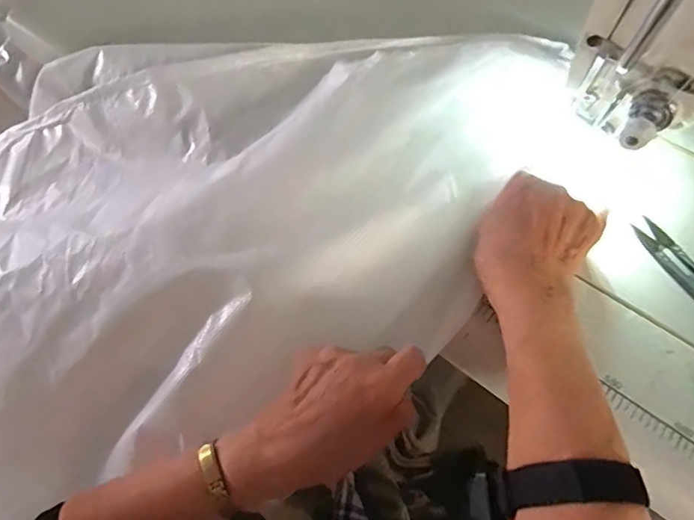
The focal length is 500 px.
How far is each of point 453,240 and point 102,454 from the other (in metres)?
0.323

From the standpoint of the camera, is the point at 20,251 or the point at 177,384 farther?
the point at 20,251

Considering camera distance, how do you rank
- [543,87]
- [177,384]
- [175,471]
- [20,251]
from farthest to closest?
[543,87]
[20,251]
[177,384]
[175,471]

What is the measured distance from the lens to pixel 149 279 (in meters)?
0.351

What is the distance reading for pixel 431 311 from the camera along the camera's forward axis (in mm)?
374

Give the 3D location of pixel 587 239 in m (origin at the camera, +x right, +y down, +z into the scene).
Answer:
(0.166, -0.014, 0.364)

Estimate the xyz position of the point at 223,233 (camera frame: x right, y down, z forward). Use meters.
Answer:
(-0.090, -0.019, 0.354)

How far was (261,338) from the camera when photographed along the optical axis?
346 mm

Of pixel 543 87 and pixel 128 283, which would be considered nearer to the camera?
pixel 128 283

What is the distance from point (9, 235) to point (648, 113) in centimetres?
49.0

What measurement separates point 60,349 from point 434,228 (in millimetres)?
298

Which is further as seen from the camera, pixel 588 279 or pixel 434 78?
pixel 434 78

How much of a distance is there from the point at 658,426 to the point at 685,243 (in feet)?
0.512

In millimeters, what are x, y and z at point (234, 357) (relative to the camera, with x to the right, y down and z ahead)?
(-80, 69, 344)

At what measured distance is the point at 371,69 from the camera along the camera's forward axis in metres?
0.437

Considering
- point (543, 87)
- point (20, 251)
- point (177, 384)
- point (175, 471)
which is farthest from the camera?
point (543, 87)

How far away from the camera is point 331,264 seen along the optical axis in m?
0.357

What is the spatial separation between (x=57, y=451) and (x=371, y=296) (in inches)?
10.86

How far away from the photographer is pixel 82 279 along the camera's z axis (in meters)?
0.362

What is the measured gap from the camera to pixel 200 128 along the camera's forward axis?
1.443 ft

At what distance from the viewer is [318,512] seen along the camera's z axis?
495 millimetres

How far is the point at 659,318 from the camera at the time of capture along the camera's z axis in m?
0.386

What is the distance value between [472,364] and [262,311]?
157 mm
